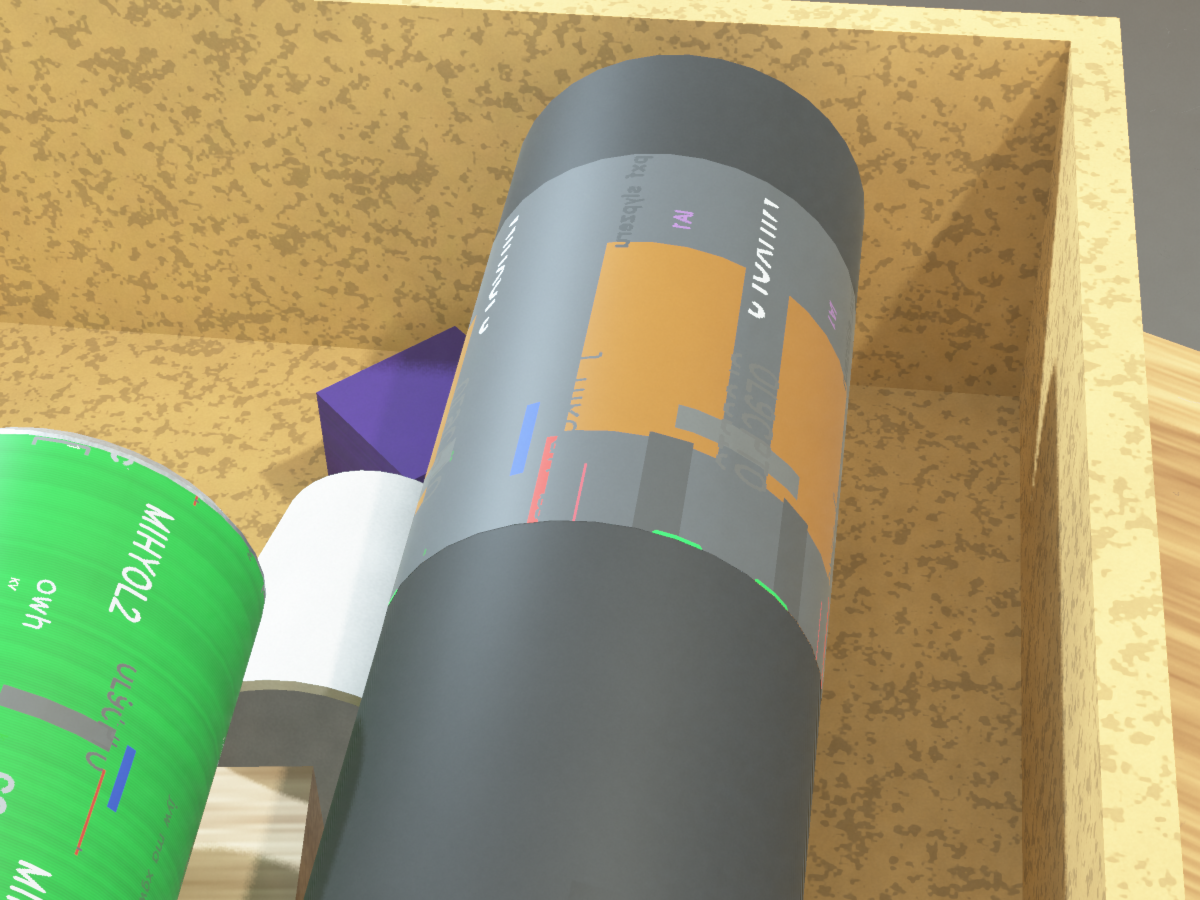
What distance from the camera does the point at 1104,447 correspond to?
1.369ft

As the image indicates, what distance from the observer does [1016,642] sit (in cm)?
53.7

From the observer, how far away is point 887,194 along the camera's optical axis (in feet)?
1.862

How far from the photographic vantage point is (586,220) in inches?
18.11

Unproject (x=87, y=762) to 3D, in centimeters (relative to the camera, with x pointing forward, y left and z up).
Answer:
(34.5, 8.3, -5.1)

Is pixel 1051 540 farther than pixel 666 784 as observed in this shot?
Yes

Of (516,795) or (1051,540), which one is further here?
(1051,540)

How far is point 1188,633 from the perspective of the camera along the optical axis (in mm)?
543

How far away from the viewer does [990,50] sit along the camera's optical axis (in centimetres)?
53.4

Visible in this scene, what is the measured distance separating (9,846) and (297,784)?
0.113 metres

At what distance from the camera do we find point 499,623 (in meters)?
0.376

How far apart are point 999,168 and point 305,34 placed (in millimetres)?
186

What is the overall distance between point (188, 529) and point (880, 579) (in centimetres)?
23.0

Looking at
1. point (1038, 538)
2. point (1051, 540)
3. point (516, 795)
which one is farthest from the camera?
point (1038, 538)

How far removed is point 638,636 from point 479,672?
2.9 cm

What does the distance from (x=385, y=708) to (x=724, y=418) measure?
90 mm

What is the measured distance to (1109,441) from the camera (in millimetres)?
418

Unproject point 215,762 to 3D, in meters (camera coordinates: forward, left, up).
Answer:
(0.382, 0.069, -0.056)

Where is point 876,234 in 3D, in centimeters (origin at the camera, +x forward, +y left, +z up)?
(57.7, -7.5, 5.9)

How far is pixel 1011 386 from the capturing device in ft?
1.986

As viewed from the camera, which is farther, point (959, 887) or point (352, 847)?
point (959, 887)

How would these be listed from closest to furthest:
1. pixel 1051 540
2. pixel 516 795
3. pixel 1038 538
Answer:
pixel 516 795 < pixel 1051 540 < pixel 1038 538

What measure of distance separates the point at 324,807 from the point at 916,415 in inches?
8.26
